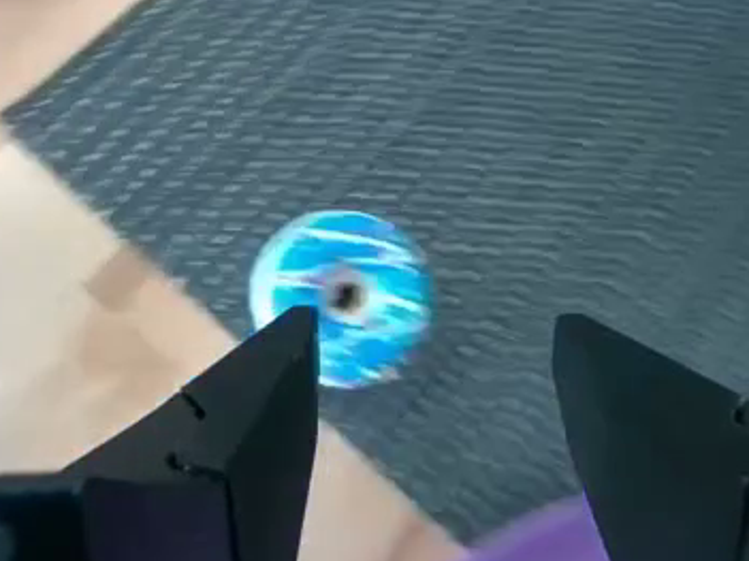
Question: Need the left-right offset of the blue donut located at <340, 297> wrt the fingertips.
Answer: Left by 2.3 cm.

Question: The blue donut located at <340, 297> — how far ahead of the fingertips along the approach axis?
Answer: 8.2 cm.

